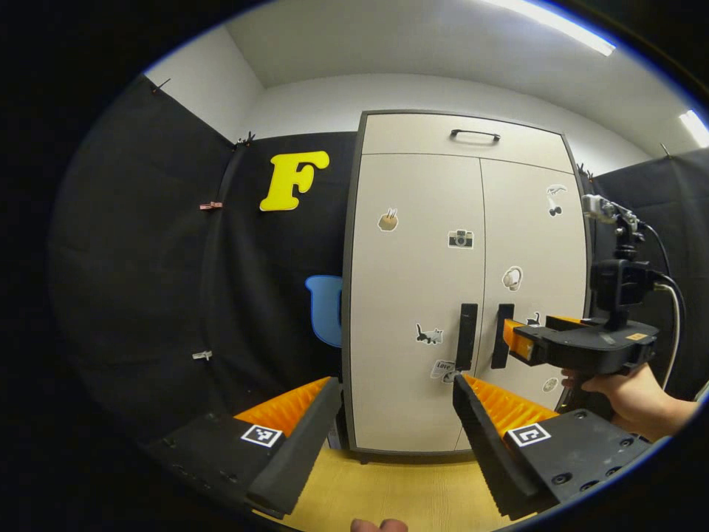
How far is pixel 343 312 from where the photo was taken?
454mm

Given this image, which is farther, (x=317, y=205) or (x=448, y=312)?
(x=317, y=205)

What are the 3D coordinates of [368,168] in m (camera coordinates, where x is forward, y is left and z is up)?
(0.466, -0.024, 0.235)

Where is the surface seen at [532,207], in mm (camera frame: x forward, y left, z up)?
(383, -369, 148)

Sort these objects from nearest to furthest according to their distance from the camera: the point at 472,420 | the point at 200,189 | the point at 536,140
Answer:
the point at 472,420 < the point at 536,140 < the point at 200,189

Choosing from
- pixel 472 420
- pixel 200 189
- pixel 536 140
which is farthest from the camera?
pixel 200 189

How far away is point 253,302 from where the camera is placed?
89.5 cm

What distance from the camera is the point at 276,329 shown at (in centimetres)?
88.4

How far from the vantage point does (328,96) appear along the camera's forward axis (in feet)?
3.330

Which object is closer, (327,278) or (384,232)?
(384,232)

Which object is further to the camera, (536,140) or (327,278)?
(327,278)

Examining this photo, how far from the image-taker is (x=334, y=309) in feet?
2.776

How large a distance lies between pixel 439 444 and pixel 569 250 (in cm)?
62.5

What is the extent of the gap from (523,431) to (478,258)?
0.408 metres

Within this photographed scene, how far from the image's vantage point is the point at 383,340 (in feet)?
1.437

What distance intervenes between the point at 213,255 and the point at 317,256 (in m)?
0.465

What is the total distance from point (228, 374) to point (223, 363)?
7.1cm

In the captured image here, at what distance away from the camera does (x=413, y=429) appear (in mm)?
422

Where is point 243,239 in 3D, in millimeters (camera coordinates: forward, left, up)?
(904, 466, 123)

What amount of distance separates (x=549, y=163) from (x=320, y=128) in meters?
1.024

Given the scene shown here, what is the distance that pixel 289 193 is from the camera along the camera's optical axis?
90.5 centimetres

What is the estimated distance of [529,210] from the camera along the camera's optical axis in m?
0.384

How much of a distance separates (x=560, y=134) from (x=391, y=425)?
988 millimetres
